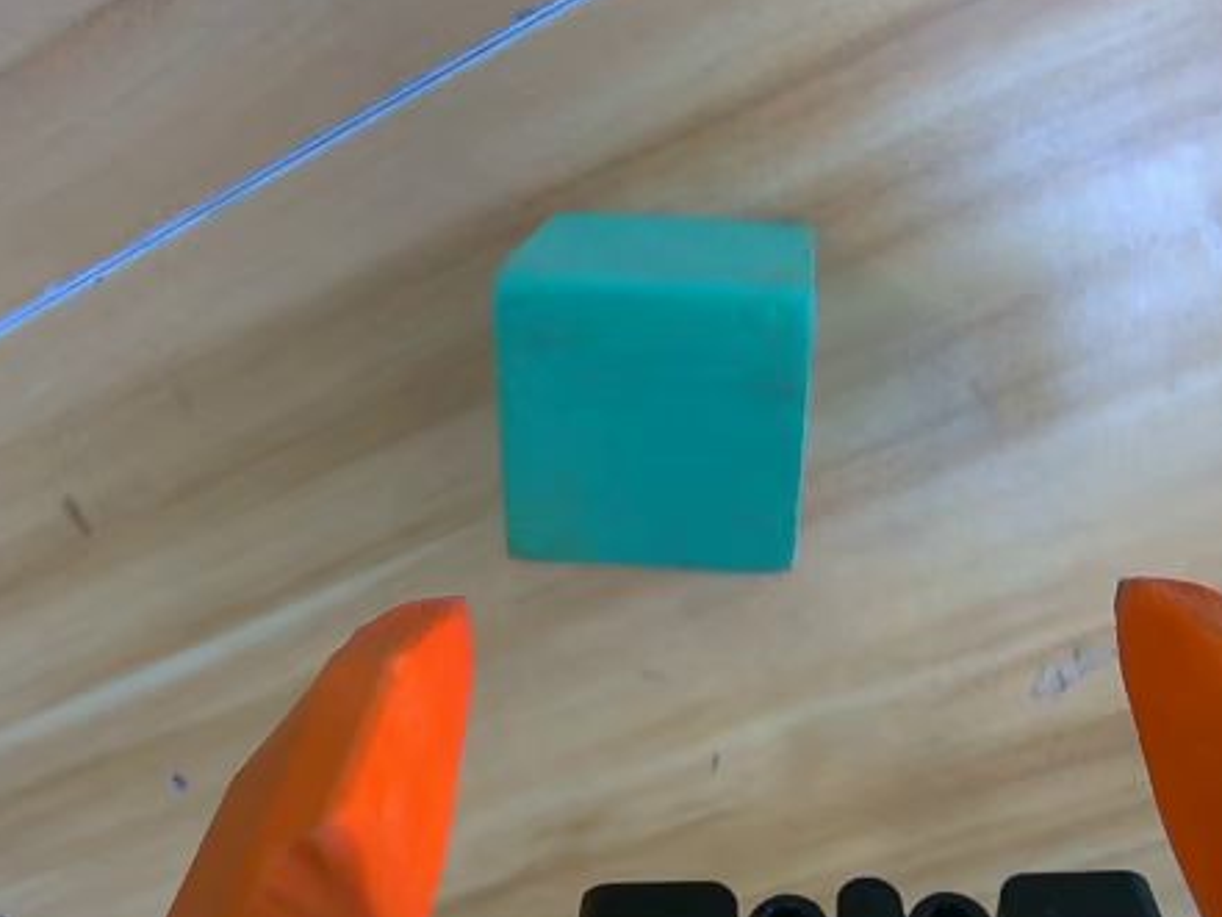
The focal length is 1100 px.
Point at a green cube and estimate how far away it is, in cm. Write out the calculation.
Pixel: (655, 392)
Edges: (497, 382), (807, 400)
Span in pixels = √((807 - 497)² + (400 - 382)²) = 311 px
True span ≈ 4.0 cm
Depth = focal length × true span / span in pixels = 1100 × 4.0 / 311 = 14.1 cm
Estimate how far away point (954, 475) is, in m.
0.186
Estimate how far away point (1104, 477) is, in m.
0.185
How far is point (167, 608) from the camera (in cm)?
21.0
